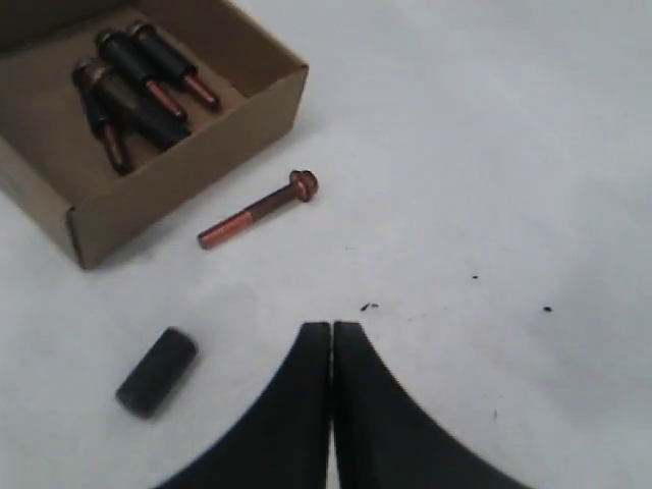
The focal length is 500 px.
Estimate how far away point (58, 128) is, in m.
0.29
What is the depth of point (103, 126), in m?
0.28
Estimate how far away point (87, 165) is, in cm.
27.9
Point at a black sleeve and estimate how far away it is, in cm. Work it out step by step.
Position in the image: (156, 372)
Endpoints: (140, 359), (175, 387)
Span in the image = sqrt((175 - 140)^2 + (387 - 359)^2) = 45 px
Physical span: about 2.0 cm
Distance = focal length * physical span / span in the image = 500 * 2.0 / 45 = 22.2 cm
